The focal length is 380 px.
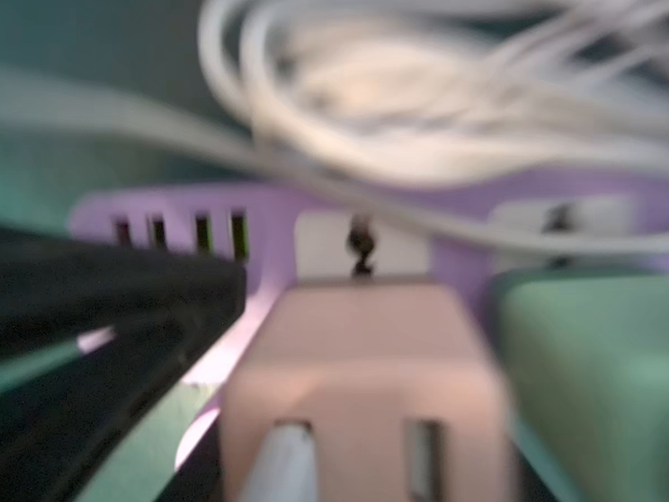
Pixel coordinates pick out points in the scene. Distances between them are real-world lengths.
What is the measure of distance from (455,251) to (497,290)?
0.02 meters

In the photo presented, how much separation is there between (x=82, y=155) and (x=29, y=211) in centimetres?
2.8

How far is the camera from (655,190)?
0.365ft

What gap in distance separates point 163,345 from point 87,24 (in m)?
0.11

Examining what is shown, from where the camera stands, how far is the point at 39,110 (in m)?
0.13

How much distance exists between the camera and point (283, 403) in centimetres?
6.7

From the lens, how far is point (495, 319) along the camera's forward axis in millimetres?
116

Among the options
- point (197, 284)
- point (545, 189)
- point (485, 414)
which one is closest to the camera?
point (485, 414)

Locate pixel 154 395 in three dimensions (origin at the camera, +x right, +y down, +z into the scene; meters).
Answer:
(-0.039, 0.029, 0.089)

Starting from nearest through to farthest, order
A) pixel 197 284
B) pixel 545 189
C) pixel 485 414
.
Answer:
pixel 485 414 → pixel 197 284 → pixel 545 189

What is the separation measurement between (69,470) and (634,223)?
0.15m

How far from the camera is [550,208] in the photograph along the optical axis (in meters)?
0.11

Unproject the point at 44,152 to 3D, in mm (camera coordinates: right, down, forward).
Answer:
(-102, -33, 132)

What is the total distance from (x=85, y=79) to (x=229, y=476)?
0.13m

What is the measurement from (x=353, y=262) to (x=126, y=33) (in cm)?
10.5

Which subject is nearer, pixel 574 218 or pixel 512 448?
pixel 512 448

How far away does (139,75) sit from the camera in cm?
12.3

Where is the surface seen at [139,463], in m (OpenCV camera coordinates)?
(-0.071, 0.071, 0.151)

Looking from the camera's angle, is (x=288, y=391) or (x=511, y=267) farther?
(x=511, y=267)

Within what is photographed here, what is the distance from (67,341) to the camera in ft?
0.22

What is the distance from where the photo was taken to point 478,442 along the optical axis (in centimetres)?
6.4

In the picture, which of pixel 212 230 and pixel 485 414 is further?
pixel 212 230

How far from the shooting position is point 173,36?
4.71 inches
